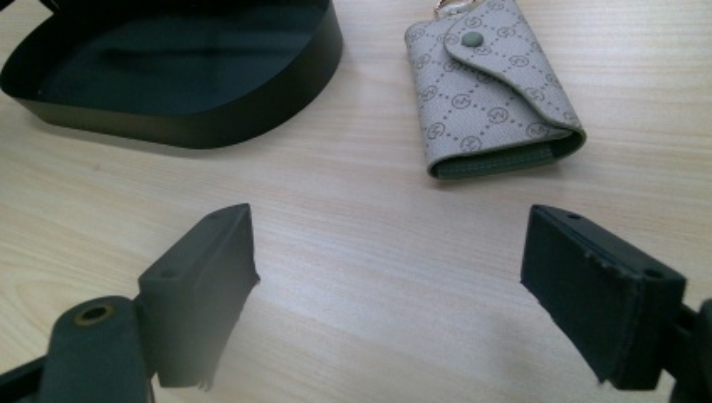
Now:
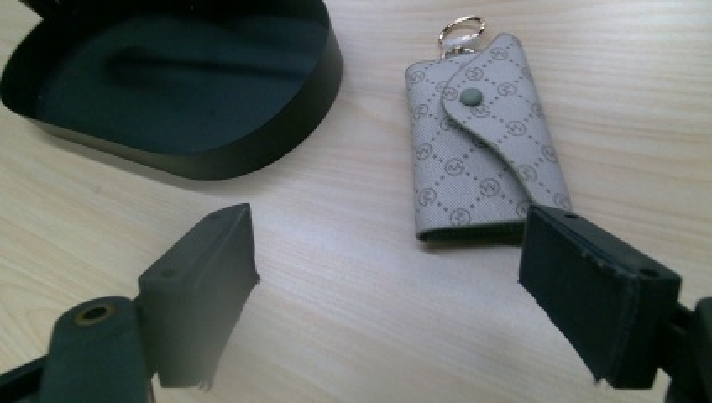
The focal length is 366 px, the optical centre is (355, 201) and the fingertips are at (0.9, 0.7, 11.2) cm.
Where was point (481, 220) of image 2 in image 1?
[492, 145]
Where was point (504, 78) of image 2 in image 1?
[502, 23]
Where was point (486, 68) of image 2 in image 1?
[484, 17]
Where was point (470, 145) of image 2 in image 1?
[475, 81]
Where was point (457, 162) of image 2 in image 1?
[463, 96]
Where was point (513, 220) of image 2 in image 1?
[524, 141]
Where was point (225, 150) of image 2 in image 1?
[225, 109]
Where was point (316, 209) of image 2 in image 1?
[322, 162]
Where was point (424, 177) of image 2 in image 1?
[431, 114]
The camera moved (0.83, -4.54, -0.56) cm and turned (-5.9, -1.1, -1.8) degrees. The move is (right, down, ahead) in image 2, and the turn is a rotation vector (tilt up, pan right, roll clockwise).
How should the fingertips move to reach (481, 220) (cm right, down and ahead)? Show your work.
In image 1: (492, 145)
Lens distortion: small
Corrected for the turn = (492, 145) rotated by (5.9, 1.1, 1.8) degrees = (505, 110)
Disparity in y = 110 − 220 = -110 px
Pixels from centre = 110 − 201 = -91 px
Depth = (focal length × move down − pixels from centre × move ahead) / disparity = (366 × (-4.54) − (-91) × (-0.56)) / (-110) = (-1661.64 − 50.96) / (-110) = -1712.6 / (-110) = 15.6 cm
Right of the camera = (x − centre x) × depth / focal length = (481 − 355) × 15.6 / 366 = 5.4 cm
Down from the camera = (y − centre y) × depth / focal length = (220 − 201) × 15.6 / 366 = 0.8 cm
From the fingertips = (right, down, depth) − fingertips = (5.4, 0.8, 15.6) − (0.9, 0.7, 11.2) = (4.5, 0.1, 4.4) cm
Between the fingers? no
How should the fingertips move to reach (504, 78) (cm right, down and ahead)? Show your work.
In image 1: (502, 23)
Lens distortion: small
Corrected for the turn = (502, 23) rotated by (5.9, 1.1, 1.8) degrees = (526, -23)
Disparity in y = -23 − 78 = -101 px
Pixels from centre = -23 − 201 = -224 px
Depth = (focal length × move down − pixels from centre × move ahead) / disparity = (366 × (-4.54) − (-224) × (-0.56)) / (-101) = (-1661.64 − 125.44) / (-101) = -1787.08 / (-101) = 17.7 cm
Right of the camera = (x − centre x) × depth / focal length = (504 − 355) × 17.7 / 366 = 7.2 cm
Down from the camera = (y − centre y) × depth / focal length = (78 − 201) × 17.7 / 366 = -5.9 cm
From the fingertips = (right, down, depth) − fingertips = (7.2, -5.9, 17.7) − (0.9, 0.7, 11.2) = (6.3, -6.6, 6.5) cm
Between the fingers? no
